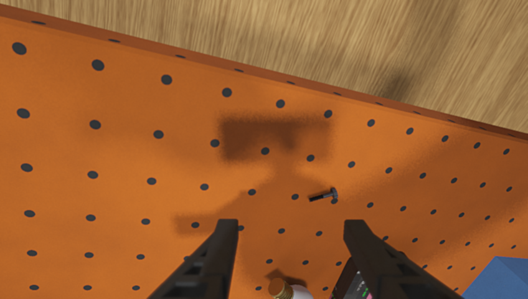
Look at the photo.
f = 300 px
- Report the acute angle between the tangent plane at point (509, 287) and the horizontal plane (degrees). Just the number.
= 90
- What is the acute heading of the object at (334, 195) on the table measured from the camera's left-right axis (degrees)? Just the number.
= 10
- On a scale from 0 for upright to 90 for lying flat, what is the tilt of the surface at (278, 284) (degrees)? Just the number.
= 0
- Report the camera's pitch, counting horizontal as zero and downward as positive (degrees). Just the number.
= 58
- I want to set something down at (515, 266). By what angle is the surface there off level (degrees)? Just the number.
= 90
